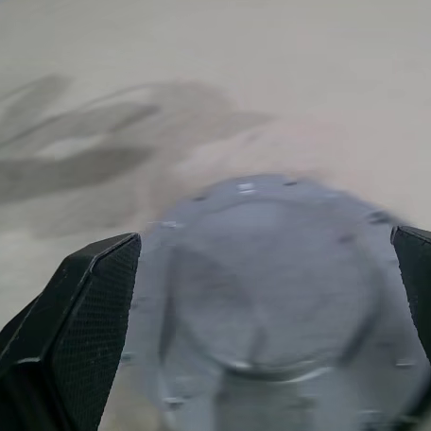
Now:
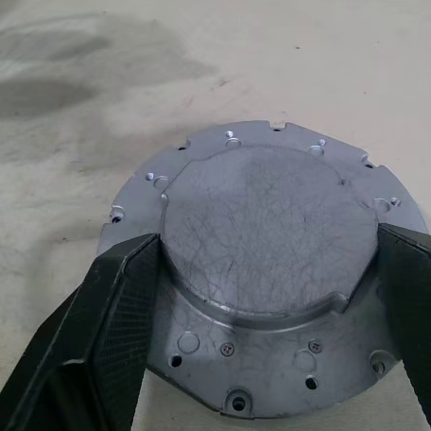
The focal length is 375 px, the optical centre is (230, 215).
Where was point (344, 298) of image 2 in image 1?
moved
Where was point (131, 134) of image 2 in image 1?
hidden
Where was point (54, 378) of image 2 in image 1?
on the gripper
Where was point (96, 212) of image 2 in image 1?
hidden
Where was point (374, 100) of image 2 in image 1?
out of view
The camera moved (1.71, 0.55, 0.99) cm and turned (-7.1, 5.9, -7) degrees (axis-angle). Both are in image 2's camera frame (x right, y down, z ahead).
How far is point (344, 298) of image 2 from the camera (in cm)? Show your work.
Match in image 1: it moved, so can't triangulate
Depth by eye: about 8.7 cm
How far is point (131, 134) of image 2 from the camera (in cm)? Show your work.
Match in image 1: hidden, so can't triangulate
Depth by eye: about 17.2 cm
